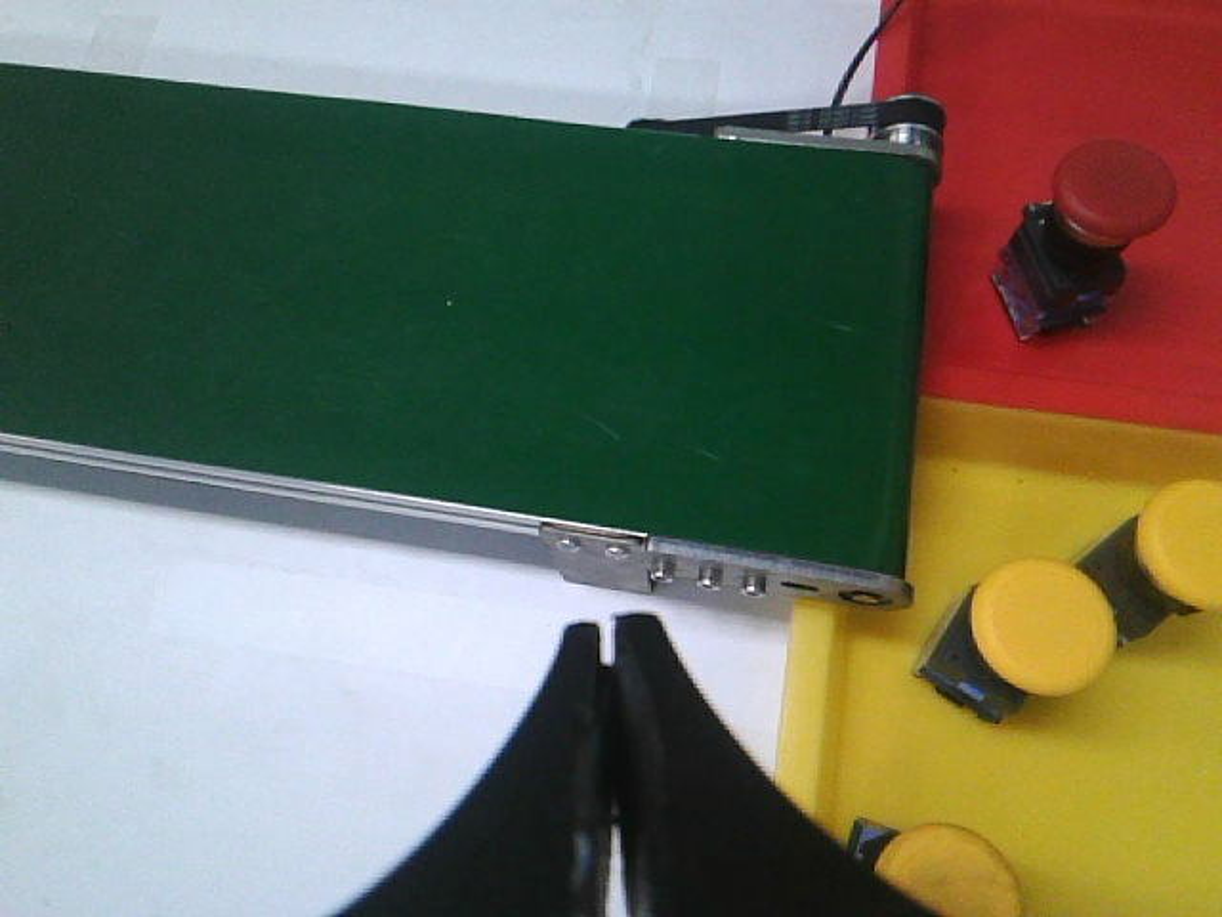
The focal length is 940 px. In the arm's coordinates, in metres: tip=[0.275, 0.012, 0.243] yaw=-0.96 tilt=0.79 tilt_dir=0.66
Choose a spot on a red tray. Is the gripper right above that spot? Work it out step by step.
Red tray: pixel (1146, 77)
Going straight down, the gripper lands at: (665, 810)
Offset right in the picture ≈ 0.223 m
Offset up in the picture ≈ 0.292 m
Picture right, in the arm's axes = (cos(yaw), sin(yaw)) = (cos(-0.96), sin(-0.96)) = (0.574, -0.819)
Picture up, in the arm's axes = (-sin(yaw), cos(yaw)) = (0.819, 0.574)
Move = offset right × picture right + offset up × picture up = 0.223 × (0.574, -0.819) + 0.292 × (0.819, 0.574) = (0.367, -0.015) m
New position = tip + move = (0.275, 0.012) + (0.367, -0.015) = (0.642, -0.003) m
Length of the move = √(0.367² + (-0.015)²) = 0.367 m
Lined up (within 0.02 m)? 0.367 ≥ 0.02, so no
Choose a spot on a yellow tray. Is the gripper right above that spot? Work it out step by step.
Yellow tray: pixel (841, 709)
Going straight down, the gripper lands at: (665, 810)
Offset right in the picture ≈ 0.061 m
Offset up in the picture ≈ 0.030 m
Picture right, in the arm's axes = (cos(yaw), sin(yaw)) = (cos(-0.96), sin(-0.96)) = (0.574, -0.819)
Picture up, in the arm's axes = (-sin(yaw), cos(yaw)) = (0.819, 0.574)
Move = offset right × picture right + offset up × picture up = 0.061 × (0.574, -0.819) + 0.030 × (0.819, 0.574) = (0.060, -0.033) m
New position = tip + move = (0.275, 0.012) + (0.060, -0.033) = (0.335, -0.021) m
Length of the move = √(0.060² + (-0.033)²) = 0.068 m
Lined up (within 0.02 m)? 0.068 ≥ 0.02, so no
